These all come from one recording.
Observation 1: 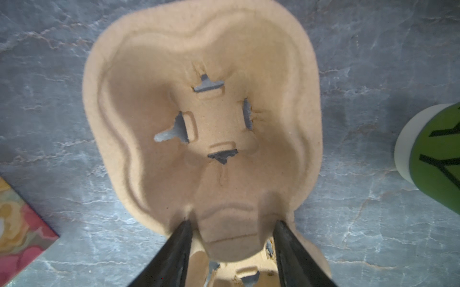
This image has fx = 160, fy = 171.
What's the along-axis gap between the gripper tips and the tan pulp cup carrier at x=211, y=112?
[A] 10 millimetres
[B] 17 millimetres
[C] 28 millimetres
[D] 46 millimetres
D
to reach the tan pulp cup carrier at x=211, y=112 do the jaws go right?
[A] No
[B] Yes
A
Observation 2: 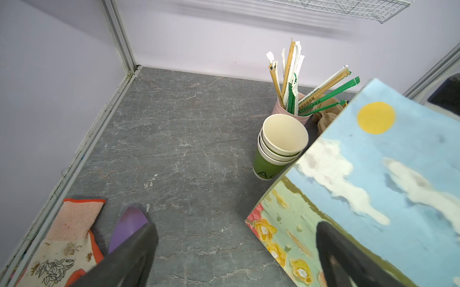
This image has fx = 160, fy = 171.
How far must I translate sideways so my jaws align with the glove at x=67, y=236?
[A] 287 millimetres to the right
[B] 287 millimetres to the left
B
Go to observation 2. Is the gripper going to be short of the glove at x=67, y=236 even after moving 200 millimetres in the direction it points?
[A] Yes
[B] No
B
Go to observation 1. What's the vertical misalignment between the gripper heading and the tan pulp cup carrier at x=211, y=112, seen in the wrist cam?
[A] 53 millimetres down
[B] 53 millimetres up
B
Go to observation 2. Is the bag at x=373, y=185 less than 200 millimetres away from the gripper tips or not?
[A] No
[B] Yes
B
